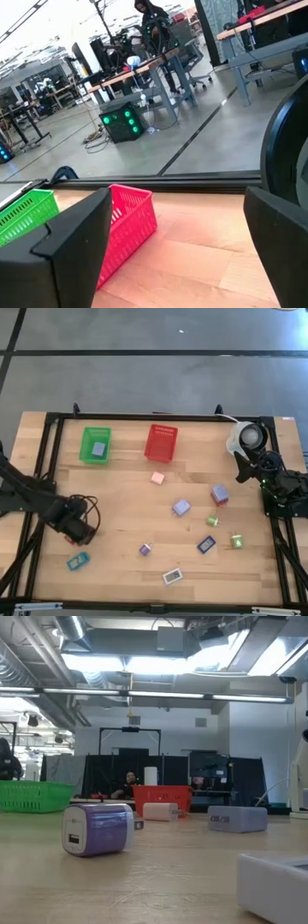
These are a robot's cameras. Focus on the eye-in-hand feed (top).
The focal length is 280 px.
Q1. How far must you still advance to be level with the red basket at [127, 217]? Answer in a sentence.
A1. Projected onto the approach axis, the distance from the fingertips to the red basket at [127, 217] comes to 21.1 cm.

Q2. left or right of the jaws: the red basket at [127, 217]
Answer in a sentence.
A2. Relative to the gripper, the red basket at [127, 217] is on the left.

